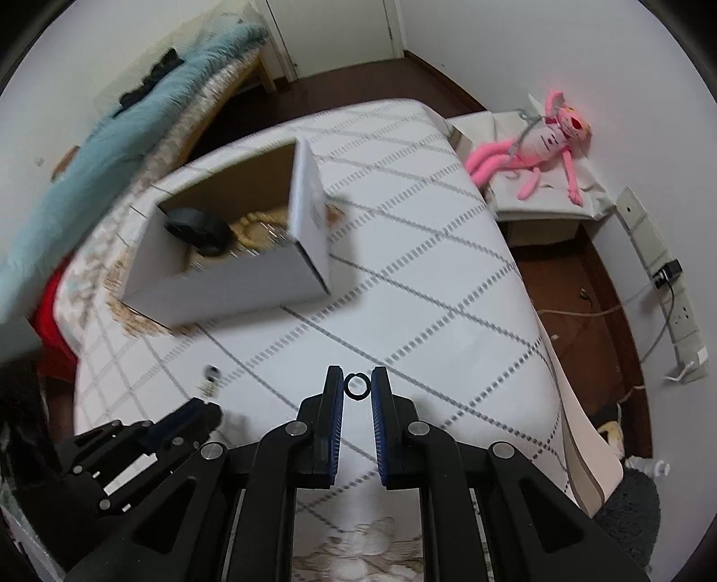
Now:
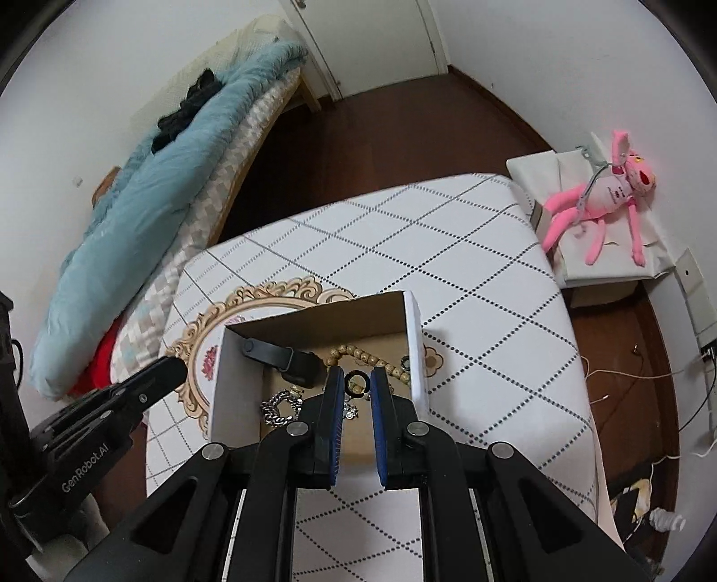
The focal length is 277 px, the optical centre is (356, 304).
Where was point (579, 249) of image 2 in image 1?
[511, 187]
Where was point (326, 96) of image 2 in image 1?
[282, 78]
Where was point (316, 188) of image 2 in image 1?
hidden
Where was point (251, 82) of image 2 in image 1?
[211, 58]
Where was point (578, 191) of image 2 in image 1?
[511, 142]
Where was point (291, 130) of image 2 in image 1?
[245, 109]
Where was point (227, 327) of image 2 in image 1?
[155, 205]
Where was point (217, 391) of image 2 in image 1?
[135, 251]
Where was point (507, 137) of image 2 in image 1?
[452, 110]
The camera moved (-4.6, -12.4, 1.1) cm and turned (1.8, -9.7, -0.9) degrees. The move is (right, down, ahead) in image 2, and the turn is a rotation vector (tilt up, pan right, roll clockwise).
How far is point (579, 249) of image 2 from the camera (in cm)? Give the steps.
Same point in image 1: (511, 187)
Lens distortion: too large to triangulate
Estimated depth ≈ 45.2 cm
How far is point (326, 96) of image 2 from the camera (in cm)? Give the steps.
Same point in image 1: (282, 78)
Lens distortion: too large to triangulate
Estimated depth ≈ 169.0 cm
